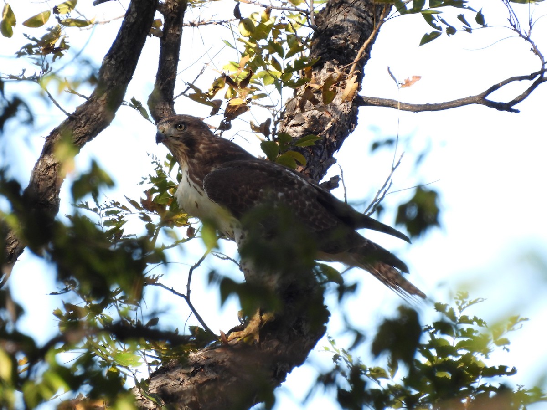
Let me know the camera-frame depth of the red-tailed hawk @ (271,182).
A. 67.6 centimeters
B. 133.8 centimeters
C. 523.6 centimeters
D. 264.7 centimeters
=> B
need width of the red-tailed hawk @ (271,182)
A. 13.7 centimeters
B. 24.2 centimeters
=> A
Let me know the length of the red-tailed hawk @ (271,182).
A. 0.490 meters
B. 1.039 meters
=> A
